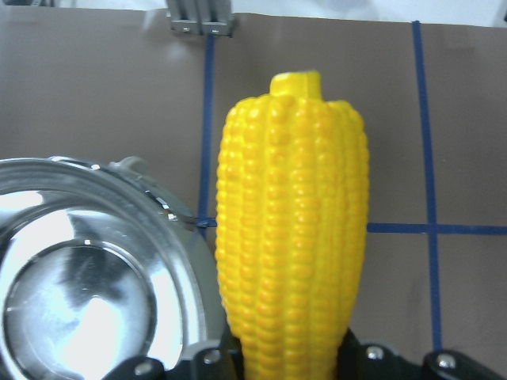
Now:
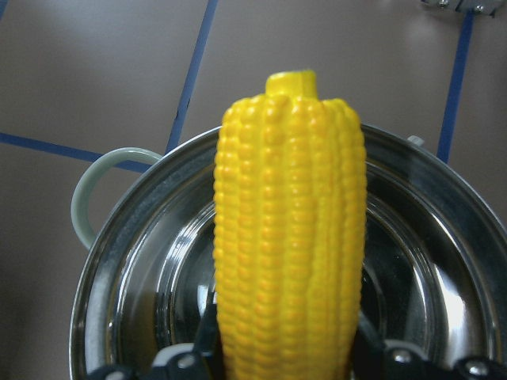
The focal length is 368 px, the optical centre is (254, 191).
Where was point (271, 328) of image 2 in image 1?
moved
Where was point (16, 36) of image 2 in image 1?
out of view
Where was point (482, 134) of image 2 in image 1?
hidden
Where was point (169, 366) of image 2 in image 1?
on the gripper
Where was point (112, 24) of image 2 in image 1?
out of view
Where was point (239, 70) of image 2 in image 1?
[22, 110]
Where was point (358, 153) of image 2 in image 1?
moved
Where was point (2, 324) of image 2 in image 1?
out of view
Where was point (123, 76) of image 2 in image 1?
out of view
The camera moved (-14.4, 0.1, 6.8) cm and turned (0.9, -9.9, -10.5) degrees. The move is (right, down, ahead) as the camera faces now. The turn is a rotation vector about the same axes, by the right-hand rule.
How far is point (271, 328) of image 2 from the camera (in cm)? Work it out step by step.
Match in image 1: it moved, so can't triangulate
Depth by eye ≈ 12.2 cm
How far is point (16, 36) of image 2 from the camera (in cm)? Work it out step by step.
Match in image 1: out of view, so can't triangulate
Depth by eye ≈ 39.6 cm
